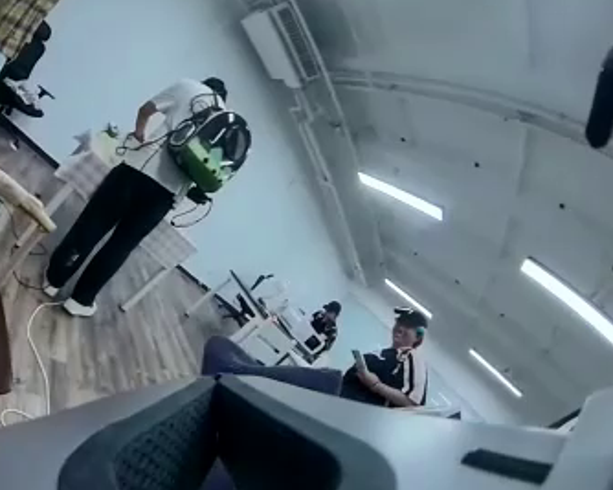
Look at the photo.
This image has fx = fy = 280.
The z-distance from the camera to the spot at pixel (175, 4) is 2.27 m.
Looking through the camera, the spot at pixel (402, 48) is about 2.54 m away.
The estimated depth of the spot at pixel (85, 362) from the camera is 1.02 m.
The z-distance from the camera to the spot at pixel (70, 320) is 1.11 m.
